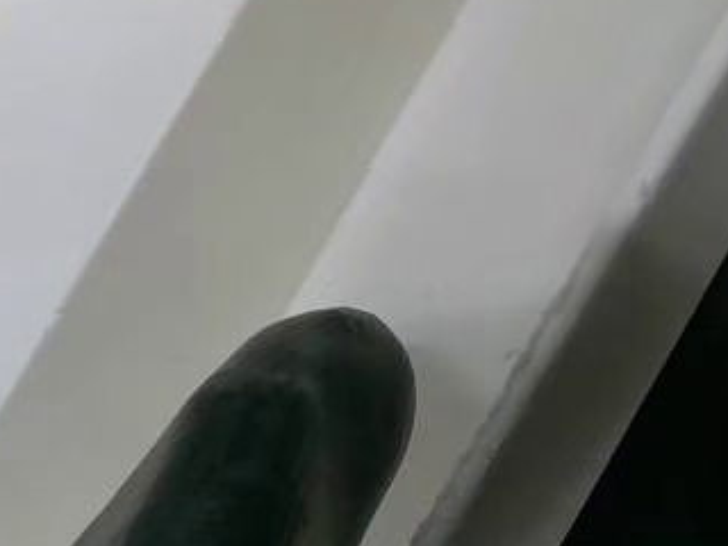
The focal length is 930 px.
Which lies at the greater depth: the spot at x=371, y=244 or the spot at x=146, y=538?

The spot at x=371, y=244

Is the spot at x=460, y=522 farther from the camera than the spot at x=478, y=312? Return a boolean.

False

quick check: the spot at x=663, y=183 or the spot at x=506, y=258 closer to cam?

The spot at x=663, y=183

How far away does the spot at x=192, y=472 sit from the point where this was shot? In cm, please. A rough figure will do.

7 cm

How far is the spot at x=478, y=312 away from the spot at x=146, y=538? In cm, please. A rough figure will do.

7 cm

